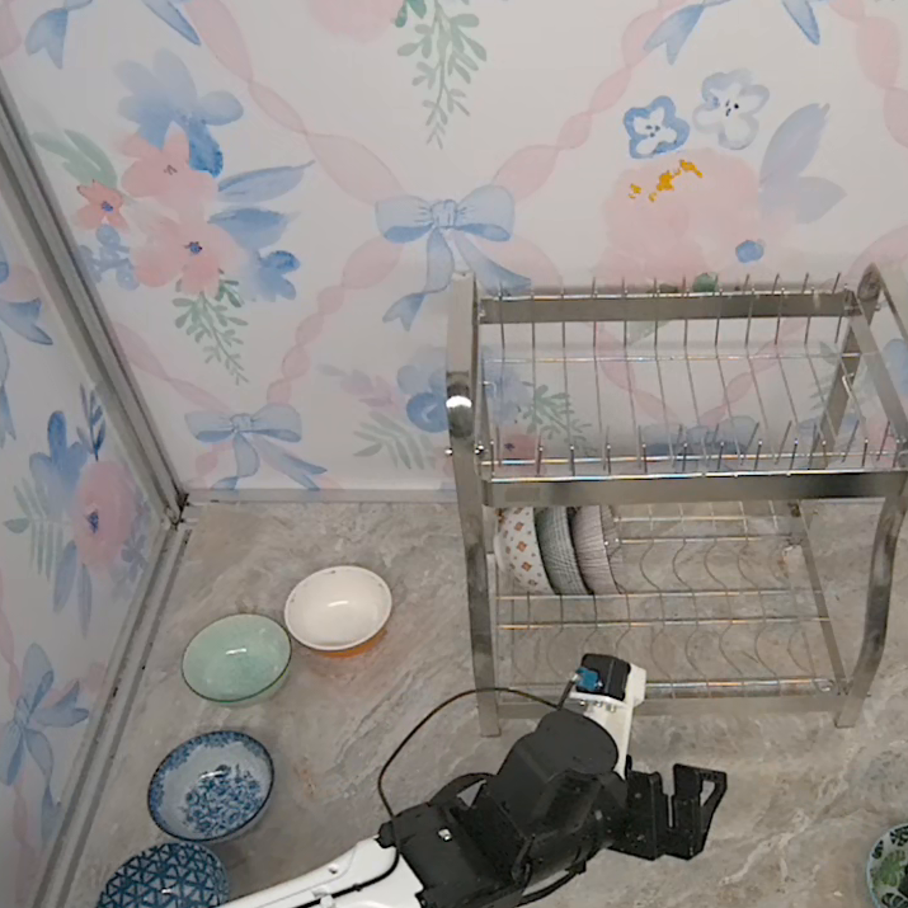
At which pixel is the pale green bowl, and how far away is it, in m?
(231, 658), 1.039 m
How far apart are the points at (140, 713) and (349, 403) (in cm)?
43.2
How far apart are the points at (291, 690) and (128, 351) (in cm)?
44.0
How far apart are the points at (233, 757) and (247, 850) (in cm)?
9.4
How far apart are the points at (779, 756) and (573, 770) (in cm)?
47.2
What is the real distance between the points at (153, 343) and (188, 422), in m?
0.12
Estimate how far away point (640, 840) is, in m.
0.69
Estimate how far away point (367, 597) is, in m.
1.08
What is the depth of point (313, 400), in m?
1.15
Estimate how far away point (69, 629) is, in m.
1.05
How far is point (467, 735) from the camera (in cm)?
100.8
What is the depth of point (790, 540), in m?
1.17
